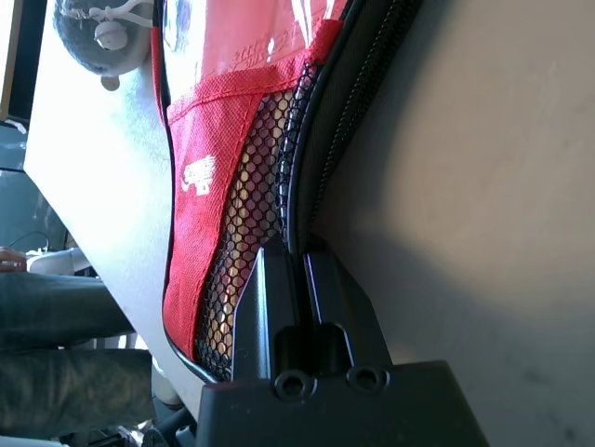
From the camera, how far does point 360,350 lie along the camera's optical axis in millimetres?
81

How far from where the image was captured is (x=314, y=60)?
111 millimetres

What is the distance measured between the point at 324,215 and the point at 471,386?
0.268ft

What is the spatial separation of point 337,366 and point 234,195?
0.074 meters

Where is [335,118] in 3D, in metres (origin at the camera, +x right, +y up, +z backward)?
(0.014, 0.033, -0.115)

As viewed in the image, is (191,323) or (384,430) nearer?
(384,430)

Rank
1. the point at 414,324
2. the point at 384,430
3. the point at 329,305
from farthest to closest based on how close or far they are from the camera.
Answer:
the point at 414,324 > the point at 329,305 > the point at 384,430

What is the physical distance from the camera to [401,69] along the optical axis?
0.134 meters

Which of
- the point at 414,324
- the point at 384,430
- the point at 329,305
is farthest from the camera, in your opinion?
the point at 414,324

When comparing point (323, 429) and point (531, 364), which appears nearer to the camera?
point (323, 429)

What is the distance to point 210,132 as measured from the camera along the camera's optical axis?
0.476 ft

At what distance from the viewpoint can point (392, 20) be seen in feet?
0.391

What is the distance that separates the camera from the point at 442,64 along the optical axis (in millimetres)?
124

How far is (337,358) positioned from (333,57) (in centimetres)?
8.5

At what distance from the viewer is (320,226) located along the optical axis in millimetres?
160

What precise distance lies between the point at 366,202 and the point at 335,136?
37mm

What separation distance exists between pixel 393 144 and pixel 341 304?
0.070 m

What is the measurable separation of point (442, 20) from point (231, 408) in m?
0.132

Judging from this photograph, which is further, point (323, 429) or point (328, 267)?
point (328, 267)

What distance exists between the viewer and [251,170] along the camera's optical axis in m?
0.134

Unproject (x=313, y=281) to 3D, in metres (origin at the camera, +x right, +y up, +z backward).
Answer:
(0.006, -0.017, -0.103)

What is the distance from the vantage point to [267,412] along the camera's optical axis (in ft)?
0.199

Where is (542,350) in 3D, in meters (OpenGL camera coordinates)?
(0.071, -0.036, -0.104)
